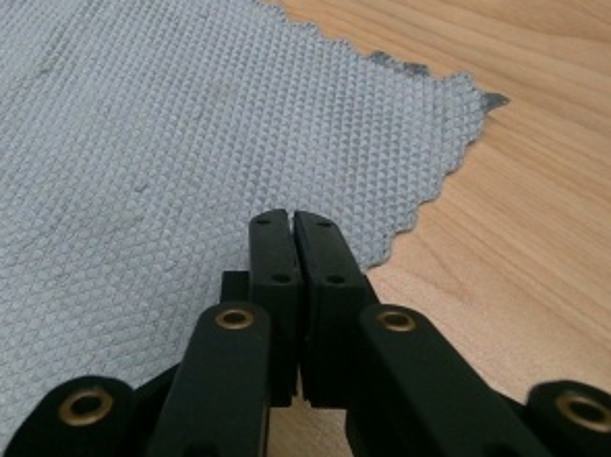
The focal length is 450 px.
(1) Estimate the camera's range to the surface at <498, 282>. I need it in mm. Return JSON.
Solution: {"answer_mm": 121}
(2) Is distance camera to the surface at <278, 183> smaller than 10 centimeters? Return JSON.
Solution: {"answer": false}
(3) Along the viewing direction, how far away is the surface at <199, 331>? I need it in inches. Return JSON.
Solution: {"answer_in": 2.6}
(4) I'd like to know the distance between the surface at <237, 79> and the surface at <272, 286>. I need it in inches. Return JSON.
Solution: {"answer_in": 3.6}
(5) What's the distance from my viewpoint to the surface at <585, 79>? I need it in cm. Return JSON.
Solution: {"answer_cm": 16.5}
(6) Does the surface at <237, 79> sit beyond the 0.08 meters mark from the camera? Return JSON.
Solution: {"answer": true}
